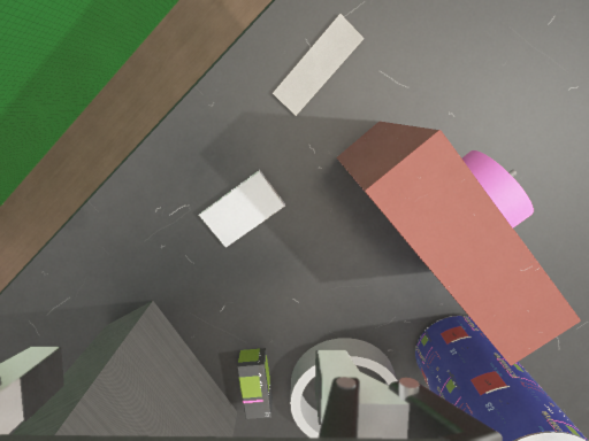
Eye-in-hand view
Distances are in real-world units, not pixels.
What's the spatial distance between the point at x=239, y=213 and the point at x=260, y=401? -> 15.8 centimetres
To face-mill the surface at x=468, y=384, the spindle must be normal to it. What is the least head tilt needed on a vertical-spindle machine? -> 90 degrees
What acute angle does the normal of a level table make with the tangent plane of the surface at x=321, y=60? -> 90 degrees
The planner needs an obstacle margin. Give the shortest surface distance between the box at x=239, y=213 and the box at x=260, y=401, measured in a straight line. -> 9.6 centimetres
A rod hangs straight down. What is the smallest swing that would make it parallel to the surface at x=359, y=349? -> 0 degrees
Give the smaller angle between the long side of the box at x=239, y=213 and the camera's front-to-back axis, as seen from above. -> 55 degrees
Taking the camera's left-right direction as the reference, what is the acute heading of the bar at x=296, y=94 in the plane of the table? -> 48 degrees
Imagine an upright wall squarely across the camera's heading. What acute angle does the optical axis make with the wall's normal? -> 73 degrees
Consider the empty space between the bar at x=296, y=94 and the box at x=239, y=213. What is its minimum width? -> 4.6 centimetres
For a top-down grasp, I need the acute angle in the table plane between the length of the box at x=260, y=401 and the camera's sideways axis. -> 85 degrees
